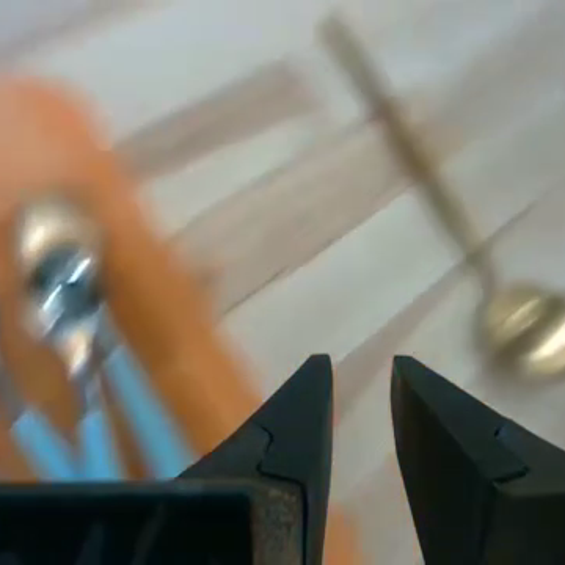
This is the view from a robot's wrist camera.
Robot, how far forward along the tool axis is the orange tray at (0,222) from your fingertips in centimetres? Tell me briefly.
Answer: Around 9.1 cm to go.
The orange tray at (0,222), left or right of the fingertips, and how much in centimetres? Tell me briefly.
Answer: About 13.0 cm left, I think.
